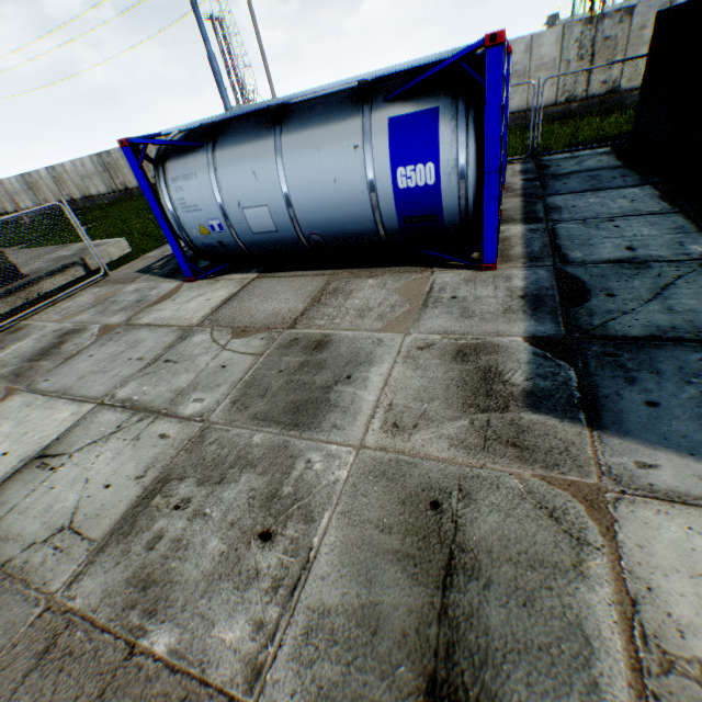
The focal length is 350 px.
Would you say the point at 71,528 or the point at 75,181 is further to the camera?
the point at 75,181

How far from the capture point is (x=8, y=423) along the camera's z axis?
16.3 ft

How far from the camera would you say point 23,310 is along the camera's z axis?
9281mm

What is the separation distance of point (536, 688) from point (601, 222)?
7.25 m

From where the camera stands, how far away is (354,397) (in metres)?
3.97

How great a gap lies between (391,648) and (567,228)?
7.16 m

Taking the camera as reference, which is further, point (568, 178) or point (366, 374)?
point (568, 178)

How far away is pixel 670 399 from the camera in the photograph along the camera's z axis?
3.12 metres

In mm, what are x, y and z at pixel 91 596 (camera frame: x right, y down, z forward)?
(-2018, 1907, 2730)

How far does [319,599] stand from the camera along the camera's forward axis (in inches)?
94.3

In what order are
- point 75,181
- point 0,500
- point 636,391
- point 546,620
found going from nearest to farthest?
point 546,620
point 636,391
point 0,500
point 75,181

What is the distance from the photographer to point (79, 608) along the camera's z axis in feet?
8.77

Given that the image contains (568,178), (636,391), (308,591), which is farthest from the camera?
(568,178)

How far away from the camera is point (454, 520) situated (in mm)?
2645

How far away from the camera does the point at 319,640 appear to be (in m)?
2.21

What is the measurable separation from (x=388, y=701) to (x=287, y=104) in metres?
7.64

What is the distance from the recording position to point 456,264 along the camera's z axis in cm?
627

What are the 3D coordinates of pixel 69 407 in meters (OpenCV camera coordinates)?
(-4.01, 0.81, 5.01)

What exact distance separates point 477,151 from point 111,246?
12.2 metres

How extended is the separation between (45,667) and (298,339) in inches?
154

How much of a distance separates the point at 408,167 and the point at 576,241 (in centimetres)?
323

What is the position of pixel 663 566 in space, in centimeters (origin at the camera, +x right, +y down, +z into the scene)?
(192, 133, 216)
